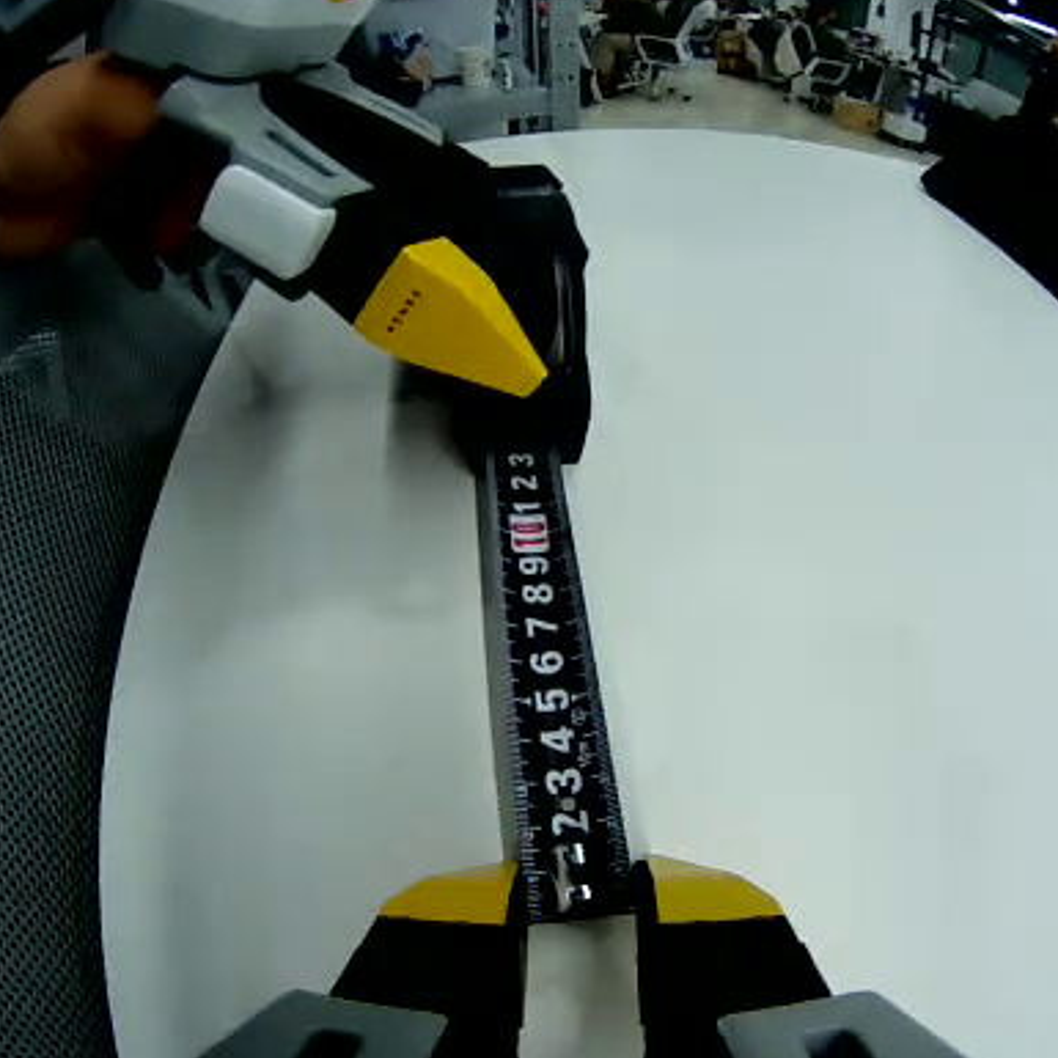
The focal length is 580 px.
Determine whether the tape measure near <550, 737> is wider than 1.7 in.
No.

